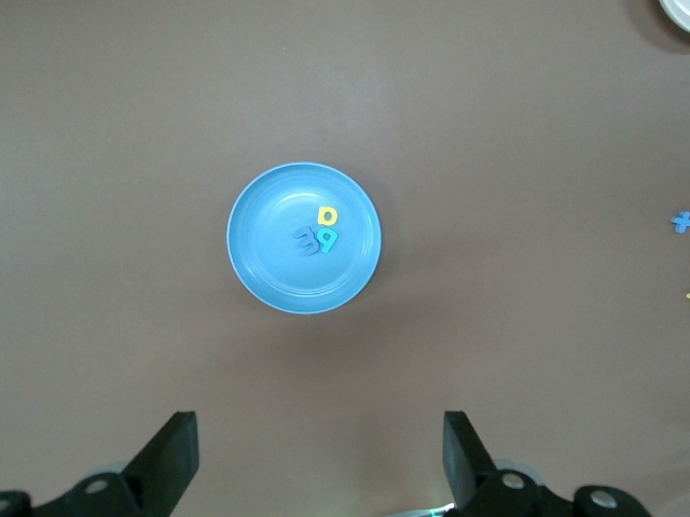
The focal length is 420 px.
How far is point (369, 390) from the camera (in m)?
0.605
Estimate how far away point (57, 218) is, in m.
0.540
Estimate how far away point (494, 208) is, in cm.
56.1
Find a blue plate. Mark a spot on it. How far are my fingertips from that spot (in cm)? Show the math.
Where the fingertips would meet: pixel (322, 421), depth ≈ 16.4 cm
Blue plate: pixel (303, 225), depth ≈ 54.9 cm
Ahead = object depth - fingertip depth = 54.9 - 16.4 = 38.5 cm
Right of the fingertips ≈ -4.9 cm
Down from the fingertips ≈ -11.2 cm
Total distance = √(ahead² + right² + down²) = √(38.5² + (-4.9)² + (-11.2)²) = 40.4 cm
